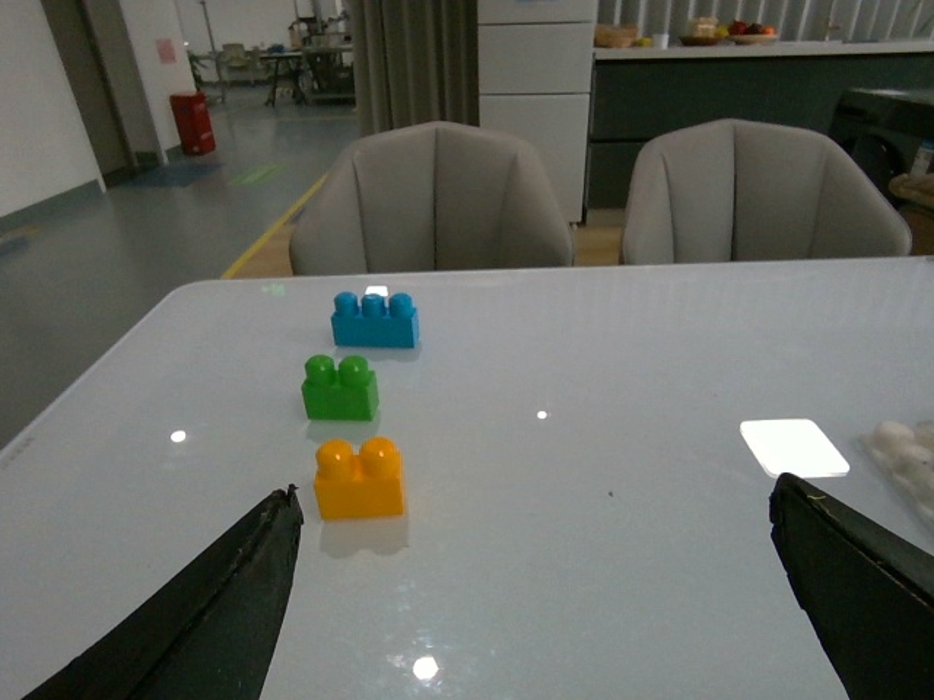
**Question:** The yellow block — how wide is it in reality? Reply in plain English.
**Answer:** A grasp on the yellow block requires a jaw opening of about 2.6 inches.

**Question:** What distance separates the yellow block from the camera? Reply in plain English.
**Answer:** The camera is separated from the yellow block by 16.7 inches.

